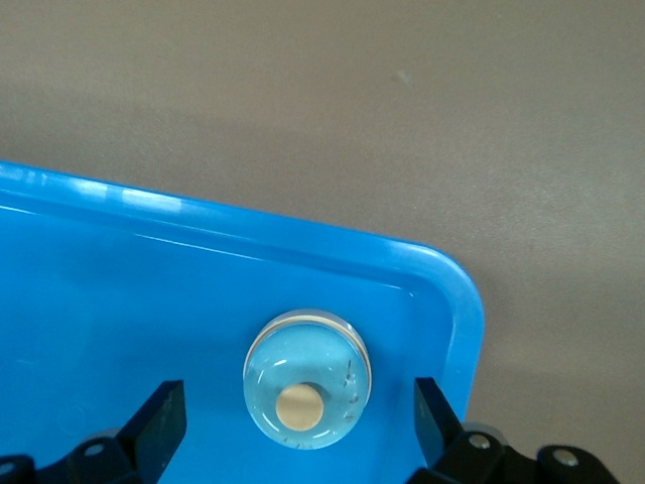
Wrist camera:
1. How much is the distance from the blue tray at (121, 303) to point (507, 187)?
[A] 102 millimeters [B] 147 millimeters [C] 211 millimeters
C
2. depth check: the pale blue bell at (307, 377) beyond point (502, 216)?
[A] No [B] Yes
A
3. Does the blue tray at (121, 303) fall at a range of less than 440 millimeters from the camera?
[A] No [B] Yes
B
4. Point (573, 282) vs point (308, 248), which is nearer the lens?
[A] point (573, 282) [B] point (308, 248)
B
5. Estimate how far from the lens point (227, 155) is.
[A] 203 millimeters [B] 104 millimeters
A
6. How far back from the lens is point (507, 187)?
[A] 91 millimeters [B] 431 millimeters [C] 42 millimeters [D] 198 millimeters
D
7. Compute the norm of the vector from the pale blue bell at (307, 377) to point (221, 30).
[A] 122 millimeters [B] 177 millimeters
B
